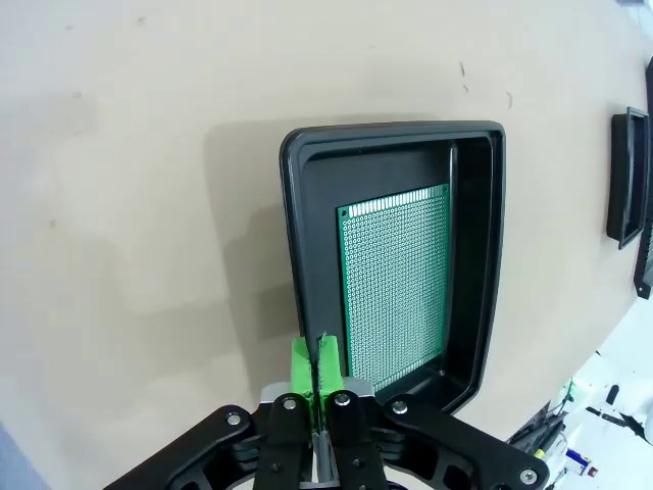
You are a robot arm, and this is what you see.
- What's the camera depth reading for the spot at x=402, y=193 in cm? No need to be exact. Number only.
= 17
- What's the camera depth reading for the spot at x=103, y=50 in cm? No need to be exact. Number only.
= 12
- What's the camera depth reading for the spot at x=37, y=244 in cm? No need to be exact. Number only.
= 12
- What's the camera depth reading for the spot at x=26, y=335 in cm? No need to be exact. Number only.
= 12
